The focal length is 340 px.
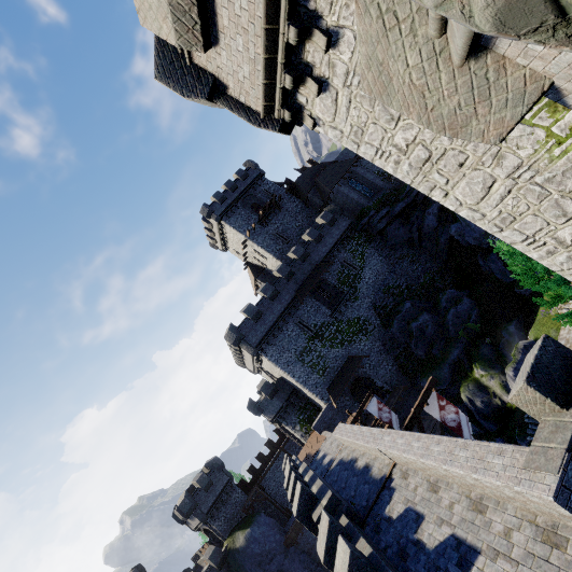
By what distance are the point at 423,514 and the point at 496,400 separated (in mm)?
21392

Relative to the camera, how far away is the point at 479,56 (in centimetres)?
339

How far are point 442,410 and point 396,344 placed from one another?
821 inches

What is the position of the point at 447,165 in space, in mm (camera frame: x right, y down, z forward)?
(3273, -2471, 7017)

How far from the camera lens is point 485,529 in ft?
29.6

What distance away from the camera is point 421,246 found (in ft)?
137

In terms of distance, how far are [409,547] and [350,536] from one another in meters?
2.15

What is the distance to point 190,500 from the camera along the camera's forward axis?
40.9 metres

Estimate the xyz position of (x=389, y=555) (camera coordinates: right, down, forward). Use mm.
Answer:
(3422, 8945, 11996)

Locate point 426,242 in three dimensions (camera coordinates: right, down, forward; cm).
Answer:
(1664, -526, 4152)

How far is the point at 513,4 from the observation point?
1.20m

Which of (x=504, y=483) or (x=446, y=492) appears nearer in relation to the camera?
(x=504, y=483)

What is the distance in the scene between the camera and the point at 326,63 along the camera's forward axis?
6789 millimetres

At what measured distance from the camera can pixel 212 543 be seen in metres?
44.1

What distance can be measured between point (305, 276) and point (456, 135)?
117 ft

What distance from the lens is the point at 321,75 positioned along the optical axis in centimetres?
710

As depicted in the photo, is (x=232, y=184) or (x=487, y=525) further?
(x=232, y=184)

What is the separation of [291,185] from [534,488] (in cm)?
4922

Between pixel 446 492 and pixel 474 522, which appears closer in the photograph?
pixel 474 522

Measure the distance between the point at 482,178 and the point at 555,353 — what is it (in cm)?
432

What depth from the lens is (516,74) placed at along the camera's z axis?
333cm

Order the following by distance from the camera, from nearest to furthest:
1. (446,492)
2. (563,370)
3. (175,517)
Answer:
(563,370) < (446,492) < (175,517)

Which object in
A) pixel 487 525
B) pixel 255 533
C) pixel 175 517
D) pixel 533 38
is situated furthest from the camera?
pixel 175 517
